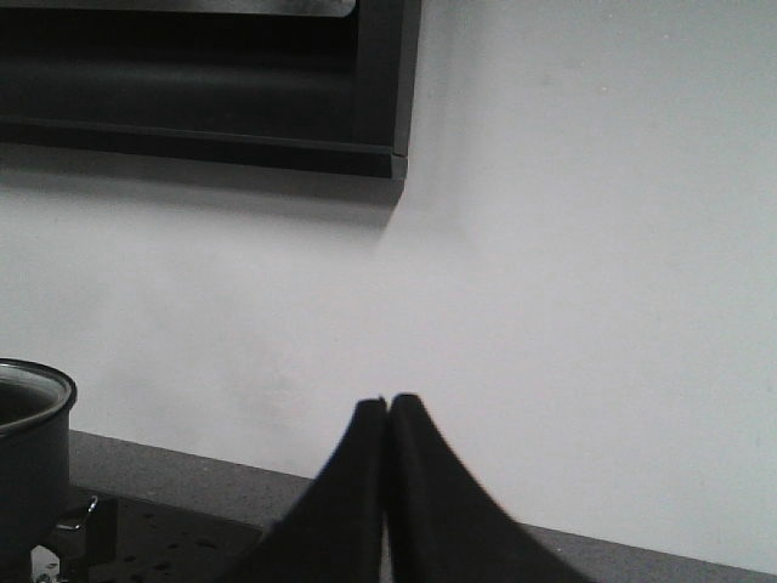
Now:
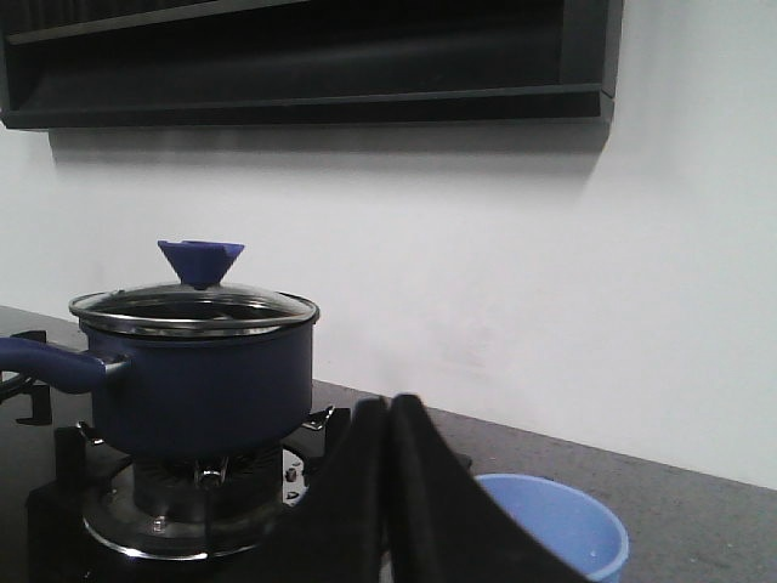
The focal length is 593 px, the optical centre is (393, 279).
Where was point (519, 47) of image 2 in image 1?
[314, 96]
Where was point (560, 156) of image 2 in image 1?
[357, 206]
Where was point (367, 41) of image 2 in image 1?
[147, 65]
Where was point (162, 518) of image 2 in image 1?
out of view
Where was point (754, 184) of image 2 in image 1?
[527, 247]
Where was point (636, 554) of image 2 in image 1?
out of view
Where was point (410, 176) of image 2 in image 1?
[202, 214]
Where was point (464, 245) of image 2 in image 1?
[261, 291]
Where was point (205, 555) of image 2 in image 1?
out of view
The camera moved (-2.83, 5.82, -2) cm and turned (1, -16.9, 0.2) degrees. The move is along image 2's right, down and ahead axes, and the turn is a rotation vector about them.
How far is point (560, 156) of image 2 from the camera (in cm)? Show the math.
In image 1: (357, 206)
Lens distortion: small
With the camera's turn undone = (357, 206) rotated by (-1, 16.9, -0.2) degrees = (534, 215)
Parallax in y = 215 − 156 = 59 px
Pixels from centre = 215 − 279 = -64 px
Depth = (focal length × move down − pixels from centre × move ahead) / parallax = (593 × 5.82 − (-64) × (-2)) / 59 = (3451.26 − 128) / 59 = 3323.26 / 59 = 56.3 cm
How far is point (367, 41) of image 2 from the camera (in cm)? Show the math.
In image 1: (147, 65)
Lens distortion: small
With the camera's turn undone = (147, 65) rotated by (-1, 16.9, -0.2) degrees = (335, 92)
Parallax in y = 92 − 41 = 51 px
Pixels from centre = 92 − 279 = -187 px
Depth = (focal length × move down − pixels from centre × move ahead) / parallax = (593 × 5.82 − (-187) × (-2)) / 51 = (3451.26 − 374) / 51 = 3077.26 / 51 = 60.3 cm
